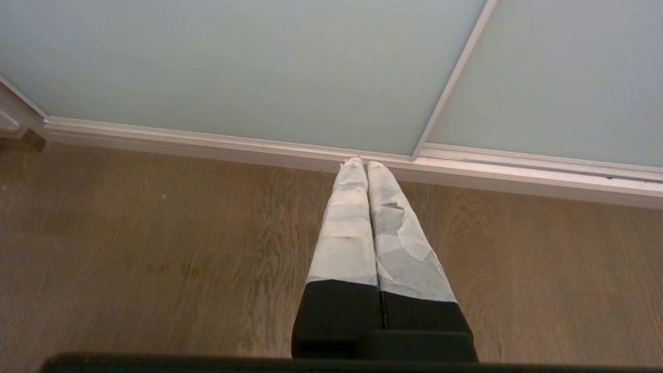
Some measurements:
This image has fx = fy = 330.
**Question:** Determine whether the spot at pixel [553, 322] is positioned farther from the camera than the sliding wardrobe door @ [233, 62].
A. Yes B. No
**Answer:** A.

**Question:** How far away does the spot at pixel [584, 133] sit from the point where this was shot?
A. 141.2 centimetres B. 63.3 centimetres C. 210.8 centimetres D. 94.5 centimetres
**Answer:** B.

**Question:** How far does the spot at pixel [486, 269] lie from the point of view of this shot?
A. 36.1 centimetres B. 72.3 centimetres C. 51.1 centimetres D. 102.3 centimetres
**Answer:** B.

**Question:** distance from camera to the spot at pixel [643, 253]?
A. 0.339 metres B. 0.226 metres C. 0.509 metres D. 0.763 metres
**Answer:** D.

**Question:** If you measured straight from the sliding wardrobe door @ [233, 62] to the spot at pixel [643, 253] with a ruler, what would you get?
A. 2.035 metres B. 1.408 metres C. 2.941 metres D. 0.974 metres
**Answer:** D.

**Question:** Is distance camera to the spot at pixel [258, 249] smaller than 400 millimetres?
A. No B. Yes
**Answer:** A.

